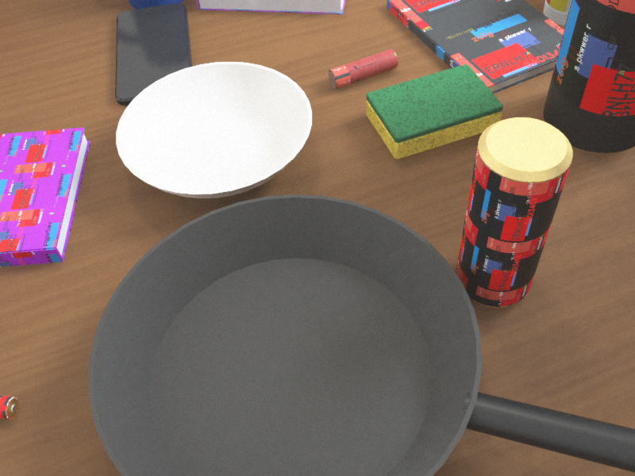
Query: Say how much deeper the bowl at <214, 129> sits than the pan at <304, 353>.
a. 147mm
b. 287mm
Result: a
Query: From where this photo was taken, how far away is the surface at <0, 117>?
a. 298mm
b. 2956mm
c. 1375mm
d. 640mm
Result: d
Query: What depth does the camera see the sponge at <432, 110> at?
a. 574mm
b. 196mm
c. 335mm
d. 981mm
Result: a
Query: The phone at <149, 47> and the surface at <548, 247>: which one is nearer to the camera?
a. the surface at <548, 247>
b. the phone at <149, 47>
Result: a
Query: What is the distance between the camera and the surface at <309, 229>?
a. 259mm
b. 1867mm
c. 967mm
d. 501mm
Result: d
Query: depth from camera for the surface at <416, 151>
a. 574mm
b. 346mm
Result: a
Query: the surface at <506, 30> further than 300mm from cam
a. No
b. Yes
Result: b
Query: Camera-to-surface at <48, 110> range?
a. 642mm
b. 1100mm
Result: a
